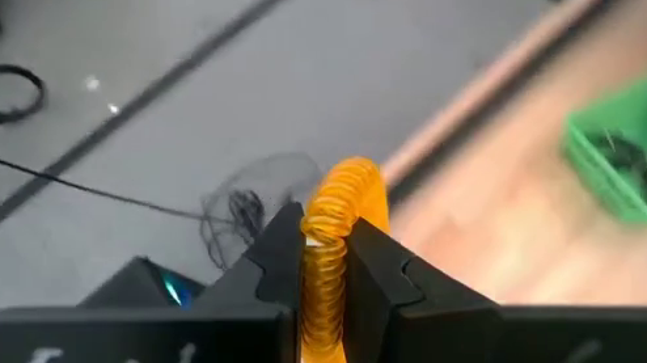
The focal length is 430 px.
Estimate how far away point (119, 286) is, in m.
0.774
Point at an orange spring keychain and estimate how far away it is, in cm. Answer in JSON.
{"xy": [339, 227], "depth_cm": 8.7}
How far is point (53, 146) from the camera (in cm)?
160.3
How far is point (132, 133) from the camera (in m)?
1.569
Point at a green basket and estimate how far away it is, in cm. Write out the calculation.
Position in the image: (631, 151)
Edges: (629, 87), (629, 222)
Span in the image = 222 - 87 = 135 px
True span ≈ 12.1 cm
Distance from the camera = focal length * true span / span in the image = 430 * 12.1 / 135 = 38.5 cm
